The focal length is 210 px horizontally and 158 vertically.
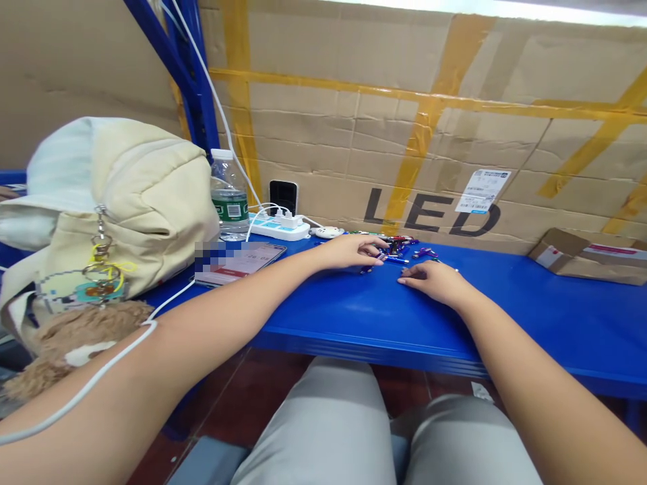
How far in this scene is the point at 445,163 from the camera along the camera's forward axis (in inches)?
17.24

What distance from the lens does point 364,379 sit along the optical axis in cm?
46.0

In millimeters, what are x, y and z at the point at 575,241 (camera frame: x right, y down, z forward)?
(550, -4, 404)

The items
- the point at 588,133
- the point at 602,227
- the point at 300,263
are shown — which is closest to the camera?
the point at 300,263

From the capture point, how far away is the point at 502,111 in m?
0.36

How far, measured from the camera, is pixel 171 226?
0.735 feet

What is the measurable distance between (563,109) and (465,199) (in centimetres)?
24.4

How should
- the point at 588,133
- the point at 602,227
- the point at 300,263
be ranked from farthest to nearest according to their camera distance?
the point at 602,227 > the point at 588,133 > the point at 300,263

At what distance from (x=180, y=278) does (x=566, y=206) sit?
2.635 feet

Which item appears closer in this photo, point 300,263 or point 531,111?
point 300,263

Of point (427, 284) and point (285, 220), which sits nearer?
point (427, 284)

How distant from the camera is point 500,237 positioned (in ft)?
1.69

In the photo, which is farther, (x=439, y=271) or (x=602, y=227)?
(x=602, y=227)

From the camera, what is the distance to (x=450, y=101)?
1.240ft

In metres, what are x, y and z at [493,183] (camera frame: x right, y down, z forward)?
(0.385, -0.178, 0.441)

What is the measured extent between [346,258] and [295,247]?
0.22 meters

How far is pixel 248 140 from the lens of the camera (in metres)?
0.49

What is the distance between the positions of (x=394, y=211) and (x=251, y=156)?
1.258 ft

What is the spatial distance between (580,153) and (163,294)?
0.79 metres

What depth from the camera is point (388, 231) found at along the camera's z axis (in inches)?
22.35

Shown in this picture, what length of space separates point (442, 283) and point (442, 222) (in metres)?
0.31

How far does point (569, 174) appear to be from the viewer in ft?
1.29

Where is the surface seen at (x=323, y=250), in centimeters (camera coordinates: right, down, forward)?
(0.2, 1.4, 31.1)
